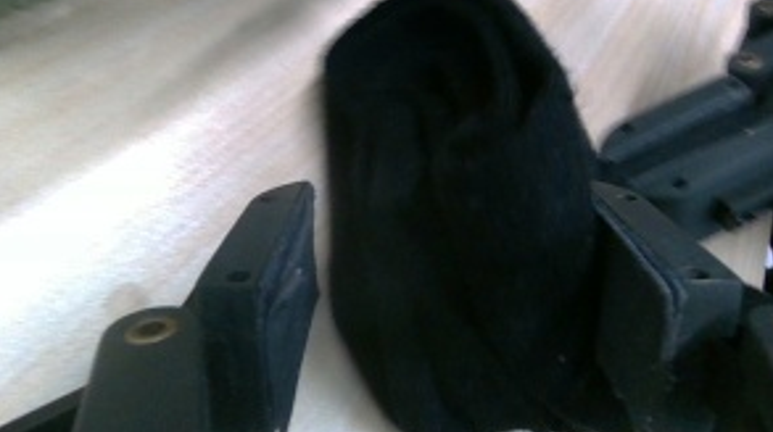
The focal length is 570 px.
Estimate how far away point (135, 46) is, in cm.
10.6
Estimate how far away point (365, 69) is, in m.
0.10
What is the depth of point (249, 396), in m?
0.07
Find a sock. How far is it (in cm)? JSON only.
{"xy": [463, 217], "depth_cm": 8.4}
